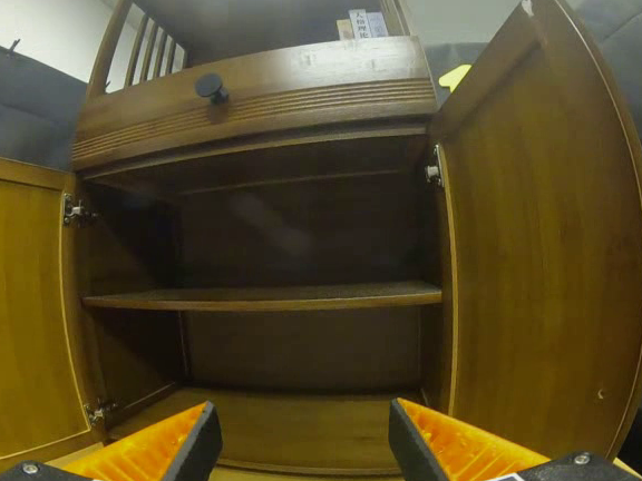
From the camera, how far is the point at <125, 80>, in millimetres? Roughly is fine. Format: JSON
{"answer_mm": 655}
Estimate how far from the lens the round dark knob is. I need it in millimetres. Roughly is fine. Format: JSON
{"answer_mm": 422}
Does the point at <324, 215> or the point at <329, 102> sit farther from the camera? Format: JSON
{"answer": "point at <324, 215>"}
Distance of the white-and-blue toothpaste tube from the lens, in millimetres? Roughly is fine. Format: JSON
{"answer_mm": null}
